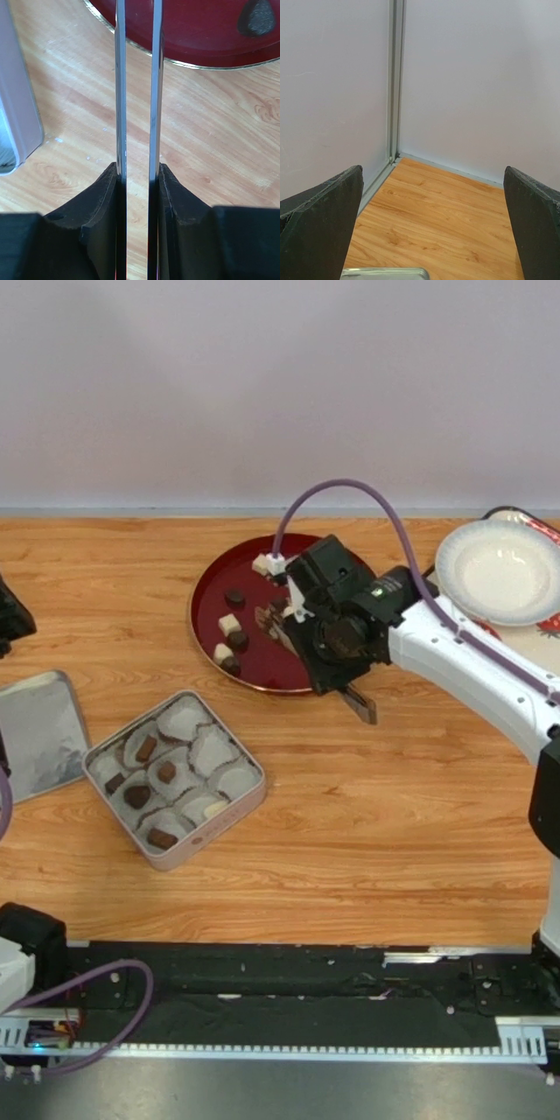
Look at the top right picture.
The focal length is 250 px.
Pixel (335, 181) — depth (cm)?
About 11.6cm from the camera.

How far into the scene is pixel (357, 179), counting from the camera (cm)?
14.0cm from the camera.

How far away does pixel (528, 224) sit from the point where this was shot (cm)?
Maybe 10.7cm.

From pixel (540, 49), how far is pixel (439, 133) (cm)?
The distance is about 34.9cm.

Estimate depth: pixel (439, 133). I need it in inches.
It's about 29.7in away.

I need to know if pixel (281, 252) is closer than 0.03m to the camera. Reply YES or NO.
NO

